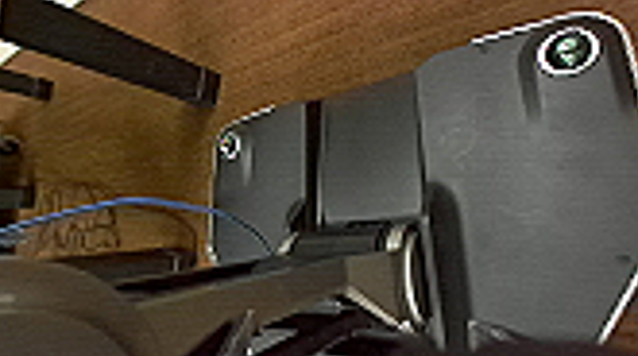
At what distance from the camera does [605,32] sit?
39.2 cm

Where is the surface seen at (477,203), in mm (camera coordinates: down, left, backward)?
(31, -196, -434)

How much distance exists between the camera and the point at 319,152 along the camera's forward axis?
619mm

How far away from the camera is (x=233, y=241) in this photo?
0.649m

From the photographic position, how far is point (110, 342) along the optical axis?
11.7cm

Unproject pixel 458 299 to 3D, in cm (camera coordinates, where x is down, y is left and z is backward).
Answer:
(14.7, -16.7, -42.2)

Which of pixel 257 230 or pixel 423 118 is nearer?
pixel 423 118

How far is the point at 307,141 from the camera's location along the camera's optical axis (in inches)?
23.95

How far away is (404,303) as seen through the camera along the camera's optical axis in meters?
0.374

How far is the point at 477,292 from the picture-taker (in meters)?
0.416

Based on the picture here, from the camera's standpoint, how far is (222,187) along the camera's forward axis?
0.691m

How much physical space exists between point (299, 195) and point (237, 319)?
439mm

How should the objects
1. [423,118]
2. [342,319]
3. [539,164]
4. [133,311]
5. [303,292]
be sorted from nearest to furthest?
[133,311]
[303,292]
[342,319]
[539,164]
[423,118]

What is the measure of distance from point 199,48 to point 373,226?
0.787m

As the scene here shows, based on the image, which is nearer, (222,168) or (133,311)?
(133,311)

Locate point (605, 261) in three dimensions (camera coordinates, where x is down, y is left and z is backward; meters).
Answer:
(0.088, -0.301, -0.370)

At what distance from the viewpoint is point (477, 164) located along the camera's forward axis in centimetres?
44.4

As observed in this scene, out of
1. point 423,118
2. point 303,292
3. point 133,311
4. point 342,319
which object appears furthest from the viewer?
point 423,118

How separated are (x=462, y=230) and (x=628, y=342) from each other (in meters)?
0.274

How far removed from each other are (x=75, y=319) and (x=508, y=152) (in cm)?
45.2

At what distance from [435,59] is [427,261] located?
28.1 cm

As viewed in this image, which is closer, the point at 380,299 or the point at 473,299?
the point at 380,299

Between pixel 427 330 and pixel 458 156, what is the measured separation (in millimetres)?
219
